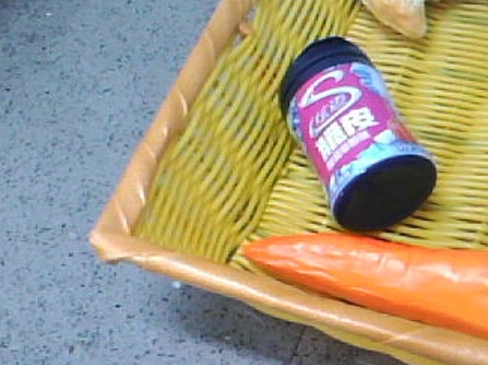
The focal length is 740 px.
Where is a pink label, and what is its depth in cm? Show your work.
Location: (358, 132)
Opposite edges: (307, 149), (391, 102)
Size in the image = √((391 − 307)² + (149 − 102)²) = 96 px
True size ≈ 4.1 cm
Depth = focal length × true size ÷ size in the image = 740 × 4.1 ÷ 96 = 31.6 cm
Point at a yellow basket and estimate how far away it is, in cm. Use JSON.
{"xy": [194, 102], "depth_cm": 31.4}
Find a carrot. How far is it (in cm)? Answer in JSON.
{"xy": [433, 289], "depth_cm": 28.4}
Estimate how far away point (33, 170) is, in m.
0.376
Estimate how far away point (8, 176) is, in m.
0.375
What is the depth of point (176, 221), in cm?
29.7
